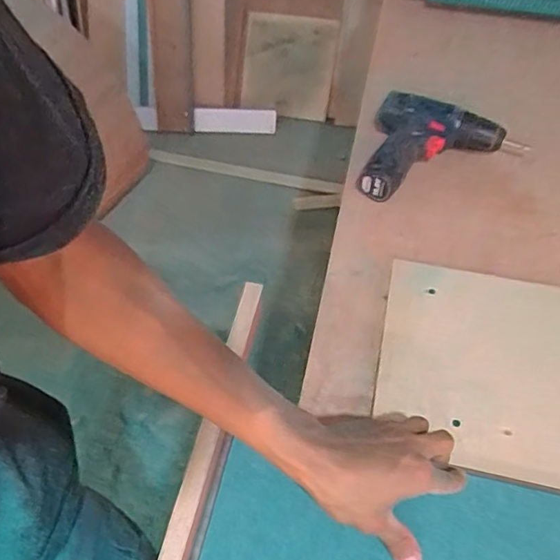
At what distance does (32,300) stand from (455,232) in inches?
20.34

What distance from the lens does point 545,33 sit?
38.09 inches

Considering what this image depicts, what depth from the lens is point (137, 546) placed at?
2.095 feet

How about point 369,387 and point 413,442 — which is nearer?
point 413,442

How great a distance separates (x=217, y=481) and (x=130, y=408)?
996 mm

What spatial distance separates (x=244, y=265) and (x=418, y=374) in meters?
1.25

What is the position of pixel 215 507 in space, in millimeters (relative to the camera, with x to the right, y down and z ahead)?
(-55, 194, 442)

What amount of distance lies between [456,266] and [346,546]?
0.36 metres

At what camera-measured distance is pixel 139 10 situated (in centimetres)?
204.8

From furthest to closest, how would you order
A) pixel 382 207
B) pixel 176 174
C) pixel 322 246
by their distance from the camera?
pixel 176 174, pixel 322 246, pixel 382 207

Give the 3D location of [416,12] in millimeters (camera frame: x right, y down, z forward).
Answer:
(242, -477, 1068)

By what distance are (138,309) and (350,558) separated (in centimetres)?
26.6

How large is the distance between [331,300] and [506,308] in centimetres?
18.9

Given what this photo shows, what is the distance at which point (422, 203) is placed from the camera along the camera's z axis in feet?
2.43

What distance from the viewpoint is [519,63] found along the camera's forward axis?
955mm

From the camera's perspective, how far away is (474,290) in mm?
630

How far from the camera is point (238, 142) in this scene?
2.12 meters

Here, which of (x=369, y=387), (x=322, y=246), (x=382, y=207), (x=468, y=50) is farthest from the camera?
(x=322, y=246)

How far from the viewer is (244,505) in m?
0.45

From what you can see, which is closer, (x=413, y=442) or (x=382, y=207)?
(x=413, y=442)

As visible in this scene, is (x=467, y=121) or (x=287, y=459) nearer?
(x=287, y=459)

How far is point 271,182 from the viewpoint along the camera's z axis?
6.472ft

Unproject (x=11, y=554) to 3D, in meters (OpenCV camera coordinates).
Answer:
(-0.225, 0.229, 0.418)
